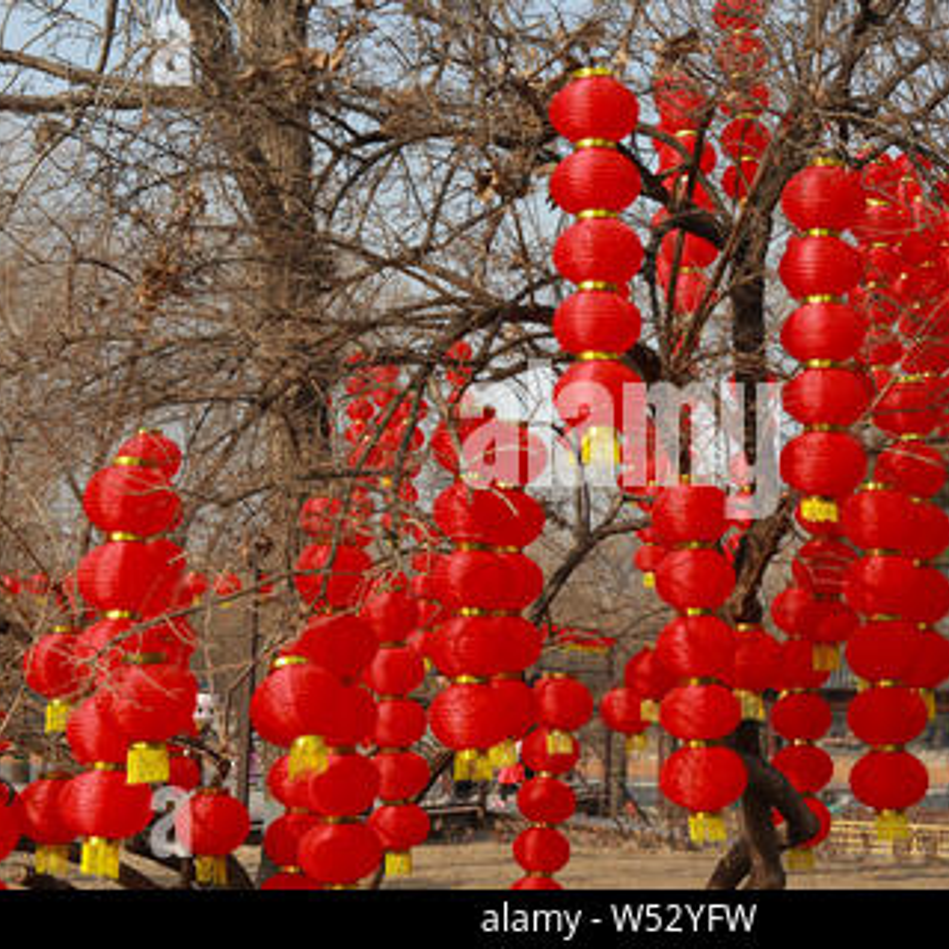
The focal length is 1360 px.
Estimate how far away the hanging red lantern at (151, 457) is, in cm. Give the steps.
Endpoints: (119, 445), (182, 463)
Physical size ≈ 27.5 cm
Size in the image = √((182 − 119)² + (463 − 445)²) = 66 px
Distance from the camera = focal length × physical size ÷ size in the image = 1360 × 27.5 ÷ 66 = 566.7 cm
